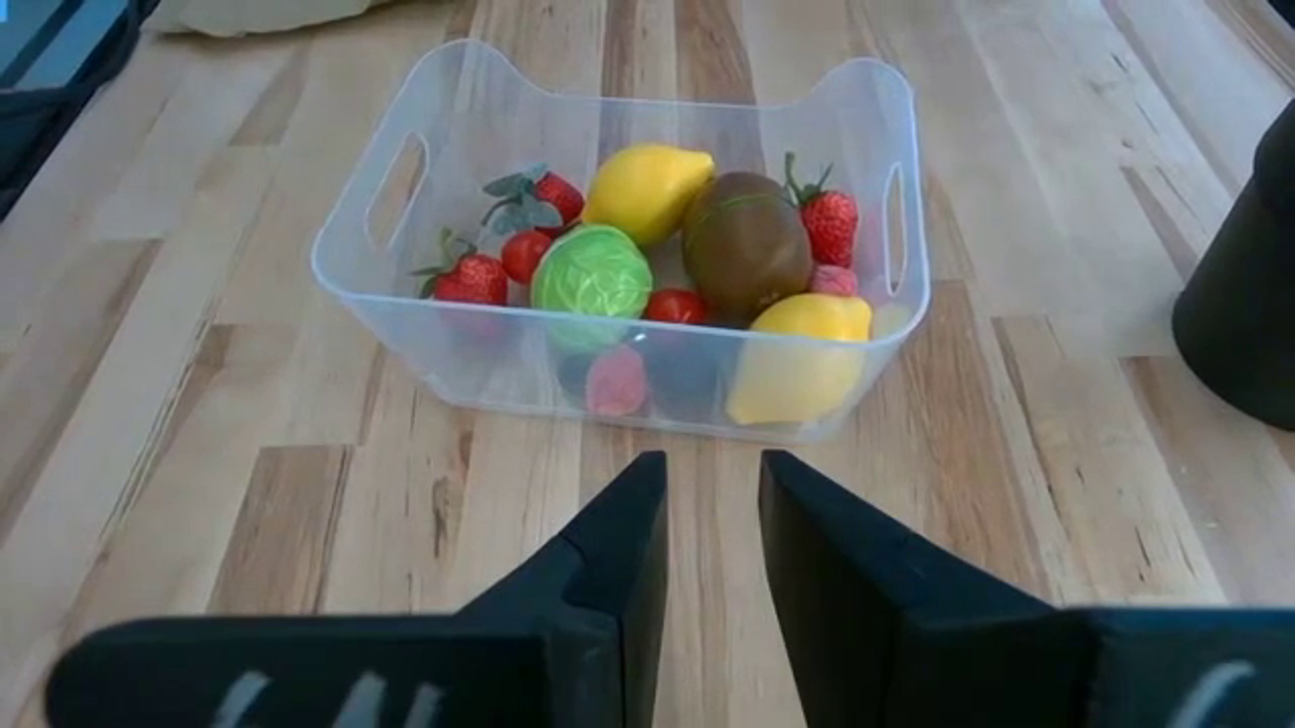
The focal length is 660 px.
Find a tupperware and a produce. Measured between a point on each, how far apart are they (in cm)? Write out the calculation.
Tupperware: pixel (482, 124), depth ≈ 31.7 cm
Produce: pixel (650, 178), depth ≈ 28.3 cm
Difference across the image ≈ 8.9 cm
Depth difference = 31.7 - 28.3 = 3.4 cm
Distance = √(difference across the image² + depth difference²) = √(8.9² + 3.4²) = 9.5 cm
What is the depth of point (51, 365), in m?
0.292
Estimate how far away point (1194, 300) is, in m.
0.267
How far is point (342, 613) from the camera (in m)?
0.231
